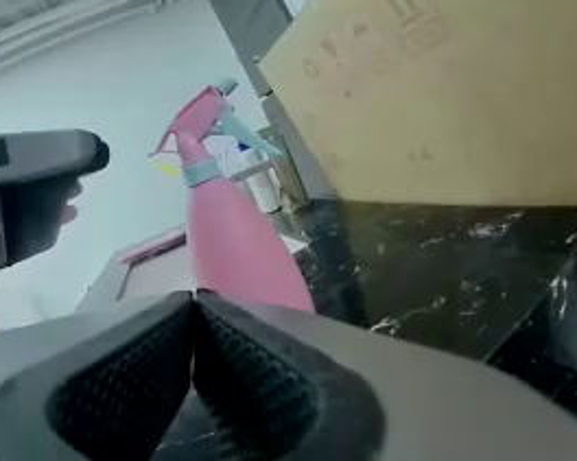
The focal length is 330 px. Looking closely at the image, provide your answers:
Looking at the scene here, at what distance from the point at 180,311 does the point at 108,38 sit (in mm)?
3042

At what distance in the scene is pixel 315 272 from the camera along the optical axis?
14.59 inches

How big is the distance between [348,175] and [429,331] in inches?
13.71

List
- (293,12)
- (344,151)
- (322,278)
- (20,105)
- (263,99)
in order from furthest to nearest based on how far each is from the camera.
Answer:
(20,105)
(263,99)
(293,12)
(344,151)
(322,278)

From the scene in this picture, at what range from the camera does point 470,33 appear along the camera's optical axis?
0.22 meters

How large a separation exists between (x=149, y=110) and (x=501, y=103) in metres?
2.69

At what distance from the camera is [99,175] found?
235.0 centimetres

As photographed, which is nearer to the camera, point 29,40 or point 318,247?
point 318,247

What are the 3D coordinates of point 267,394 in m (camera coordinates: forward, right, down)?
(0.084, -0.004, 0.041)

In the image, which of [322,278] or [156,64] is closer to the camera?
[322,278]

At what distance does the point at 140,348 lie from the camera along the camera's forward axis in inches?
3.24

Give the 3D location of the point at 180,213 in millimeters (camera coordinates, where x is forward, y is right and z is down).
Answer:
(2636, -872, -119)

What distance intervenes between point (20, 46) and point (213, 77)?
67.40 inches

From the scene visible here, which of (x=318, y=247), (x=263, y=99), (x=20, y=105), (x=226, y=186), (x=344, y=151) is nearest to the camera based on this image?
(x=226, y=186)

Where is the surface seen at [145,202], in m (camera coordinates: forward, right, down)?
(2.518, -1.141, -0.191)

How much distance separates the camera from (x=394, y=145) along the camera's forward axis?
0.39 meters

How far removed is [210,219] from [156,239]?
0.79 meters

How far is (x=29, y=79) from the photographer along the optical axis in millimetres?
1994

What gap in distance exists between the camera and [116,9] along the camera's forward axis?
2053 millimetres

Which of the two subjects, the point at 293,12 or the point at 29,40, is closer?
the point at 293,12

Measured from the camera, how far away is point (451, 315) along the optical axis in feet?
0.72

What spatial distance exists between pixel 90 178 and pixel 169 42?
1.39m

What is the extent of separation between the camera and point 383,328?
0.24m
